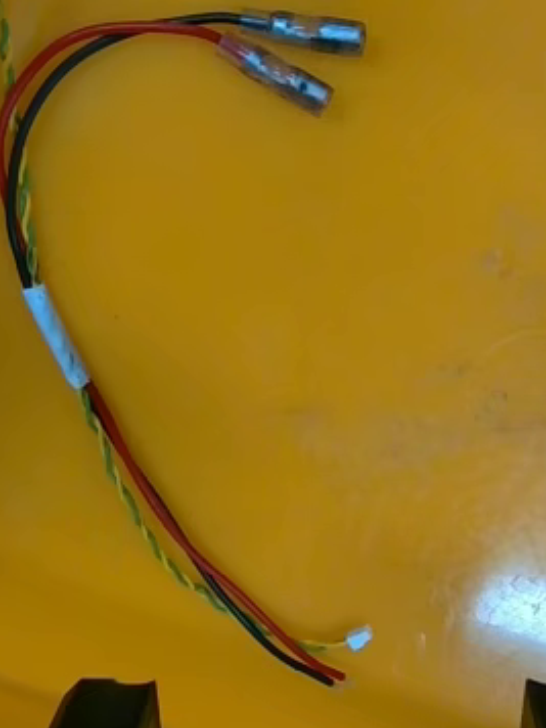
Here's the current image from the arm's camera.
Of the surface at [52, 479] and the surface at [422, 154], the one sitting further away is the surface at [52, 479].
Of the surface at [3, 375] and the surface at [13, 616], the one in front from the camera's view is the surface at [3, 375].
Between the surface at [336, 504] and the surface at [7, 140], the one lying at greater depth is the surface at [336, 504].
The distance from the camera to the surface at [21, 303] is 7 inches.
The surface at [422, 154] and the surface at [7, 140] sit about 3 inches from each other.
